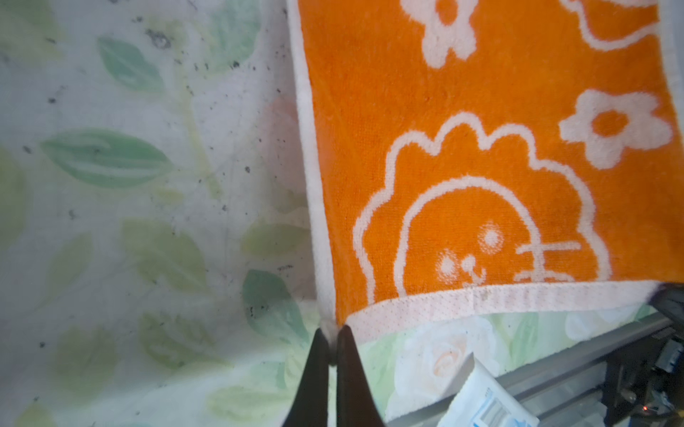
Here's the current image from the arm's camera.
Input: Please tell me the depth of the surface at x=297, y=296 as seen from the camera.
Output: Somewhere near 12.0 centimeters.
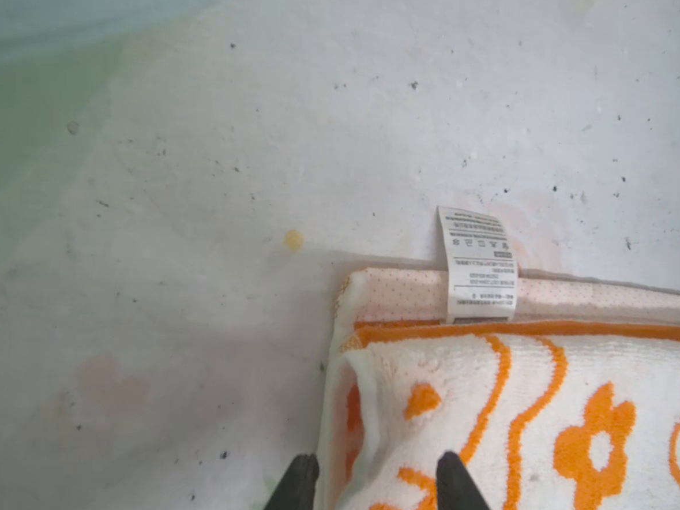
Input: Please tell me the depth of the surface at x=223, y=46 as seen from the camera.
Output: Somewhere near 11.7 centimeters.
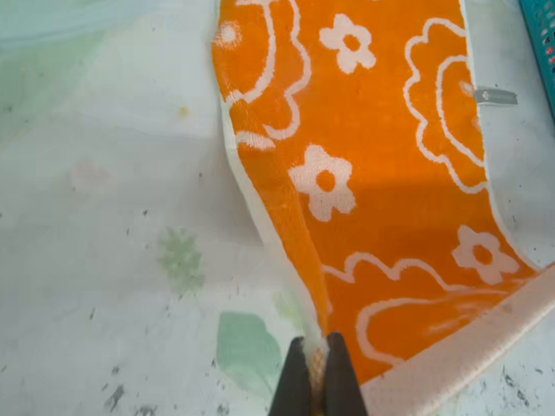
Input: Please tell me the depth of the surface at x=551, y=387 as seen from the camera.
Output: Somewhere near 26.3 centimeters.
